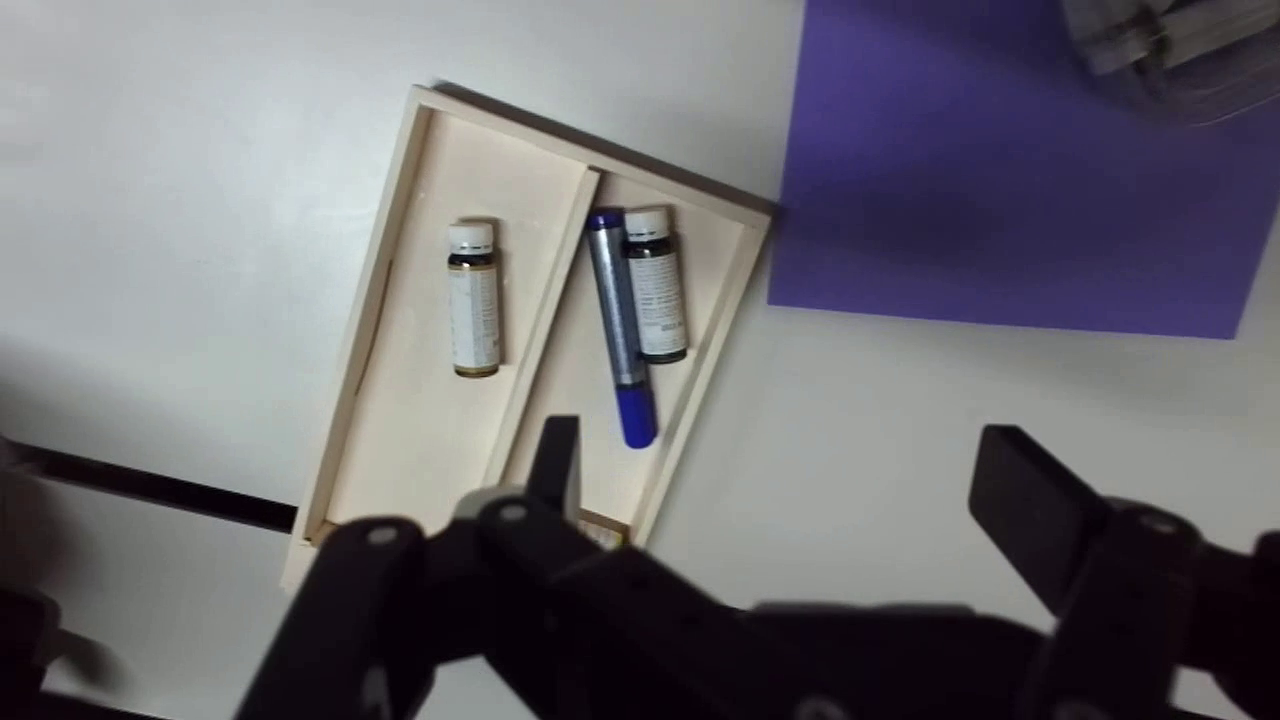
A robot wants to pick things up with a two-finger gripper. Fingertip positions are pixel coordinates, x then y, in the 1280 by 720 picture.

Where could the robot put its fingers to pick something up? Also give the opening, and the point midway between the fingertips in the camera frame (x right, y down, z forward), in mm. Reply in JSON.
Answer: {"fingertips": [[436, 298], [520, 298]], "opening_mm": 44, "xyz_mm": [-88, -35, 388]}

